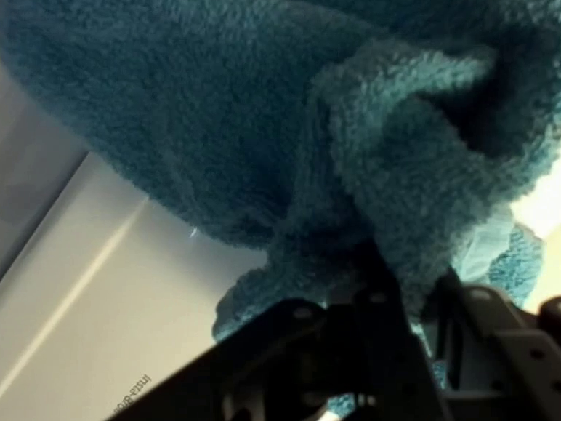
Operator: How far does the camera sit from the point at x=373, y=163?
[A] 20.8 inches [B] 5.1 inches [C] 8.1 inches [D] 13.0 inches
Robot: [B] 5.1 inches
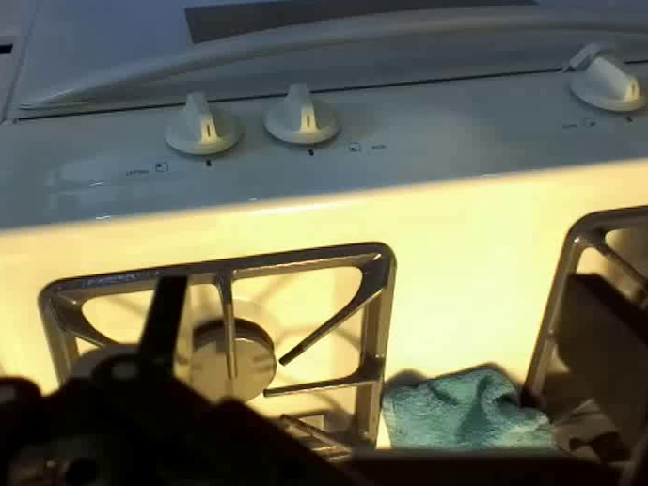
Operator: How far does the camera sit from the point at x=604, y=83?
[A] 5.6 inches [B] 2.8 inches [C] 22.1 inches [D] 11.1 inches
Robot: [C] 22.1 inches
